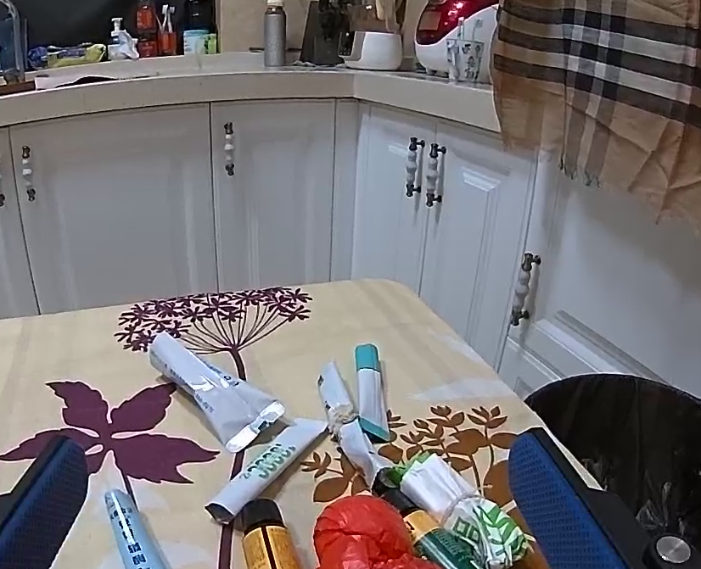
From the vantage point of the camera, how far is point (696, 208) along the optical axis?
1.453 feet

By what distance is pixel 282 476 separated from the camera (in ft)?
0.895

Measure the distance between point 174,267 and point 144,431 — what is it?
36.21 inches

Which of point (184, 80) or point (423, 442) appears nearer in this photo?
point (423, 442)

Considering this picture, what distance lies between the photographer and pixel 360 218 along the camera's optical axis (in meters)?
1.275

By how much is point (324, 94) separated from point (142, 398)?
95.5cm

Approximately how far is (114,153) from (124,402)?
0.835 meters

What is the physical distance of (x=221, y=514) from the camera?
23.6cm

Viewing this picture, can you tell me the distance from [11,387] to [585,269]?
2.234 feet

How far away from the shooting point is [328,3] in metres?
1.375

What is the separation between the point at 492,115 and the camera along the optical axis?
2.468 ft

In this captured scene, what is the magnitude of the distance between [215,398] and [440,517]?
5.95 inches

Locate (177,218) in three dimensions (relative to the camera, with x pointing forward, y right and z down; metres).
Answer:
(1.116, -0.385, -0.150)

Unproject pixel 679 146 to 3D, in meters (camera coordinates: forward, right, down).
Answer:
(0.443, 0.340, -0.141)

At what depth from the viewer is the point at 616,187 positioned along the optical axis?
1.752 ft

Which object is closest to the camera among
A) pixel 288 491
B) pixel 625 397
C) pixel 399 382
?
pixel 288 491

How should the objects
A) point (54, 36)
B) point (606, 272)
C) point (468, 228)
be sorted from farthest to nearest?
point (54, 36) → point (468, 228) → point (606, 272)

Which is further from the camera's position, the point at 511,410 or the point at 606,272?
the point at 606,272

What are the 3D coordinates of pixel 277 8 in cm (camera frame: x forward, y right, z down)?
(141.6, -20.5, -84.5)

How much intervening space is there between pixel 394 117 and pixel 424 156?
0.481ft

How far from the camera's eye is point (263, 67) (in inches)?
59.56

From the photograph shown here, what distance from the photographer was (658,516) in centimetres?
44.9

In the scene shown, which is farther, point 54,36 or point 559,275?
point 54,36
